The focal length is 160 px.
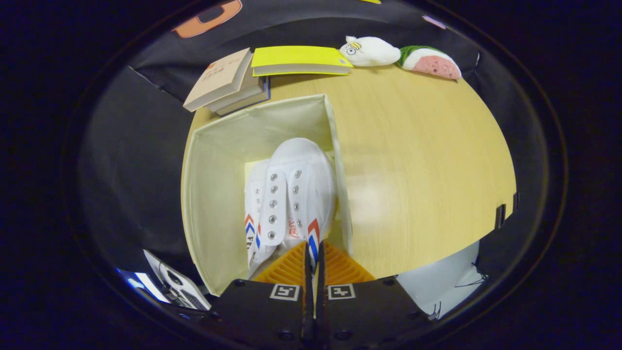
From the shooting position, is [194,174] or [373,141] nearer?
[194,174]

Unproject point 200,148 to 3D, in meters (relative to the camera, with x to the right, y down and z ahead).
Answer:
(-0.166, -0.050, 0.177)

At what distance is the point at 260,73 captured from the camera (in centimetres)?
24.9

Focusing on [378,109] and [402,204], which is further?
[378,109]

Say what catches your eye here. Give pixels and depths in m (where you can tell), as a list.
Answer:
- yellow book (299, 59)
- wooden table (412, 161): 0.263 m
- open storage box (214, 194): 0.199 m

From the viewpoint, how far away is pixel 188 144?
0.341 meters

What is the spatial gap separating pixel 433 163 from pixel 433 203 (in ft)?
0.309

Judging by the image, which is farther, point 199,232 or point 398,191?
point 398,191

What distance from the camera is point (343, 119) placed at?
309 millimetres

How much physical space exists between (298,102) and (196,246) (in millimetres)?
237

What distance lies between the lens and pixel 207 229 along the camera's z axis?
17.0cm

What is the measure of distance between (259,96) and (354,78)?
0.841 feet

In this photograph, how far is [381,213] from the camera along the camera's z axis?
25.5cm

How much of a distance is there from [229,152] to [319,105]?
0.179 metres

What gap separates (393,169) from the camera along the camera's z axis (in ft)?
0.881

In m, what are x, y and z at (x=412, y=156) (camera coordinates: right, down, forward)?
(0.192, -0.051, 0.266)

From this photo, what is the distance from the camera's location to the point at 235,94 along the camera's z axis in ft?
0.882

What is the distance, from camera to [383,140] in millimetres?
284
